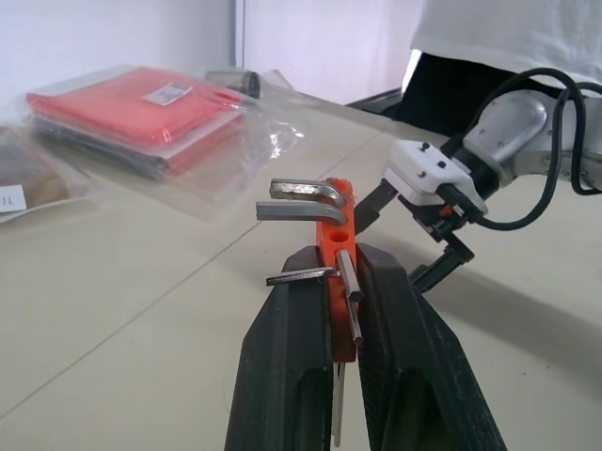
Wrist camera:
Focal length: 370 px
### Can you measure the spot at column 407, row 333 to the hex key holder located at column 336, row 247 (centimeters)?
2.7 cm

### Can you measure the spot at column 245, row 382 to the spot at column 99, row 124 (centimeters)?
44.6 cm

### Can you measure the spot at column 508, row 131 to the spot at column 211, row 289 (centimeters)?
25.8 cm

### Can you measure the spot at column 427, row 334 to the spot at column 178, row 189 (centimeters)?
39.1 cm

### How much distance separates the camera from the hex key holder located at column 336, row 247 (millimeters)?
85 mm

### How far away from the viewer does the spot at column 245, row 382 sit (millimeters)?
61 mm

